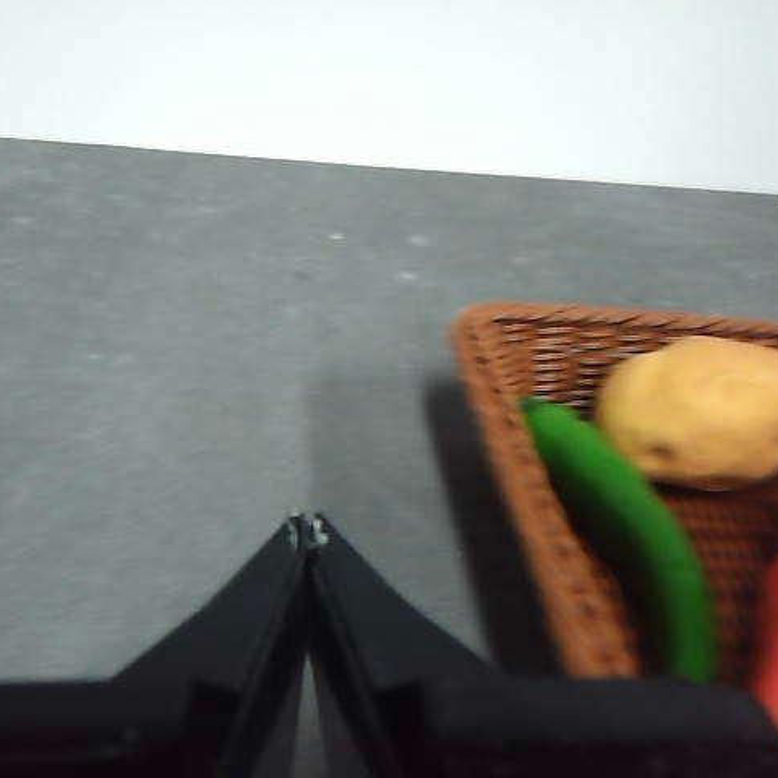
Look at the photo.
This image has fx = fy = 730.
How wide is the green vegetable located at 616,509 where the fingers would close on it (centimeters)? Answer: roughly 3.1 centimeters
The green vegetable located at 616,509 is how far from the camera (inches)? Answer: About 10.6 inches.
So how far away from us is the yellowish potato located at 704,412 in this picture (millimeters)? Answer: Close to 286 millimeters.
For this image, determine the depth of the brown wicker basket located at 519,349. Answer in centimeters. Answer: About 35.2 centimeters from the camera.
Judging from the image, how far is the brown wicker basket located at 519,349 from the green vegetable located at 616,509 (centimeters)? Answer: Roughly 10.5 centimeters.
